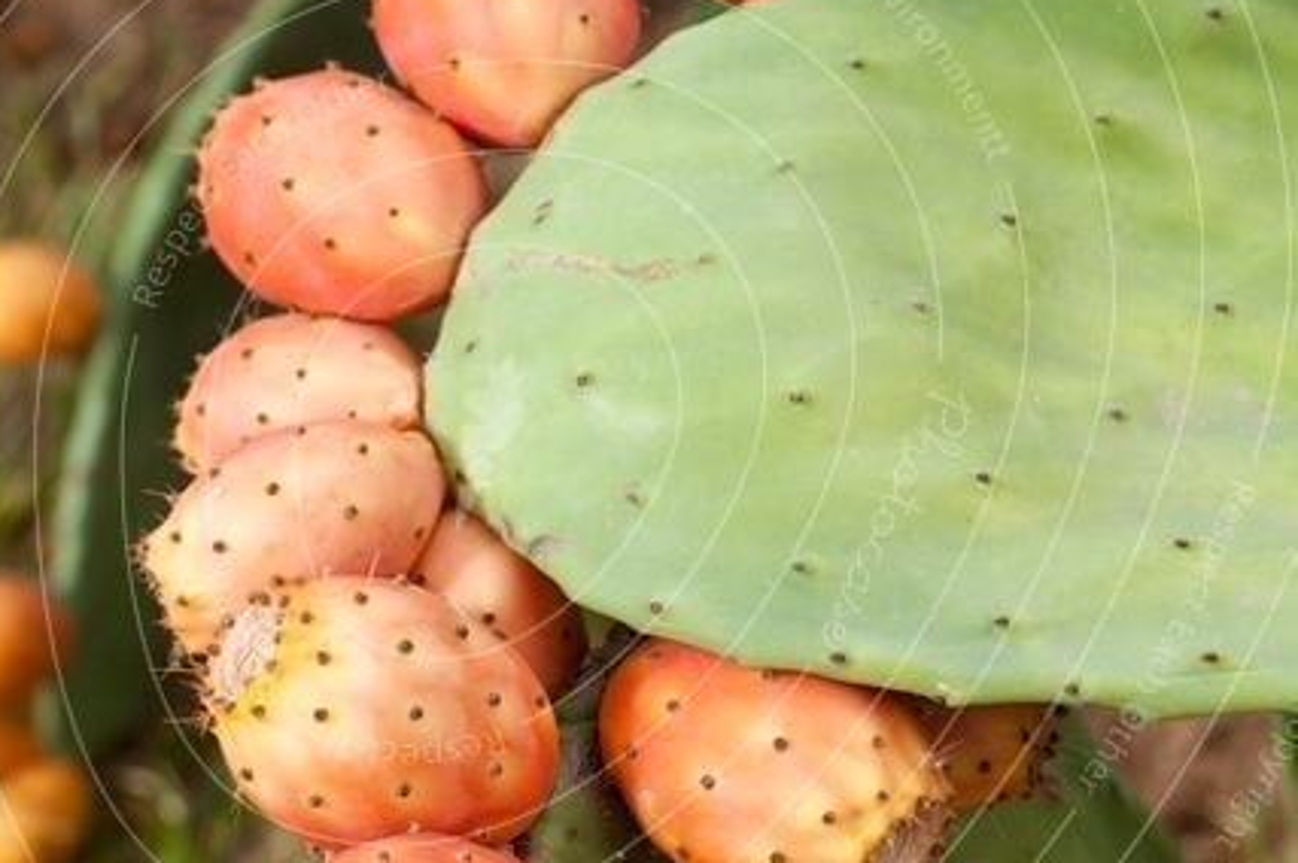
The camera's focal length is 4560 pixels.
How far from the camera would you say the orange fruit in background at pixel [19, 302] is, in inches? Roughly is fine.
58 in

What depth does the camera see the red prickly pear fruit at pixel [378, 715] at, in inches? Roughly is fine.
35 in

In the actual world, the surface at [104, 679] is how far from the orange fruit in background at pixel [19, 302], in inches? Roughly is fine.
6 in

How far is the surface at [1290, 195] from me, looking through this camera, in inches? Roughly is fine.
38 in

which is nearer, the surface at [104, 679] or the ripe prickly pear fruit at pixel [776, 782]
the ripe prickly pear fruit at pixel [776, 782]

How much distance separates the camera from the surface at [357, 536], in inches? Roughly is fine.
37 in

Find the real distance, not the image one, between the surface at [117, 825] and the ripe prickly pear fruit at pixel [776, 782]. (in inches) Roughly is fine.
22 in

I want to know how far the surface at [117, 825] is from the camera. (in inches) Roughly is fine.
56 in

